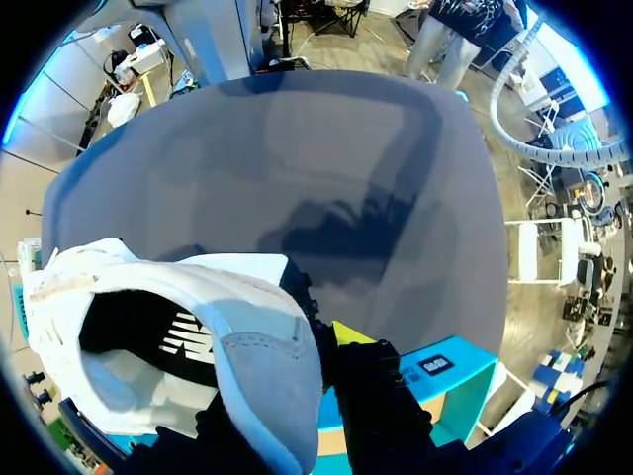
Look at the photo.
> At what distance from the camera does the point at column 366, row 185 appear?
14.1 inches
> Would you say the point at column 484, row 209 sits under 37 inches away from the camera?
yes
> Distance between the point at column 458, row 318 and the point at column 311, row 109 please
21.4 inches
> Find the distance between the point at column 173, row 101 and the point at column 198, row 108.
3.8 inches
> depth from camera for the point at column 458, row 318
14.3 inches
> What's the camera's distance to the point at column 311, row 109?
14.0 inches
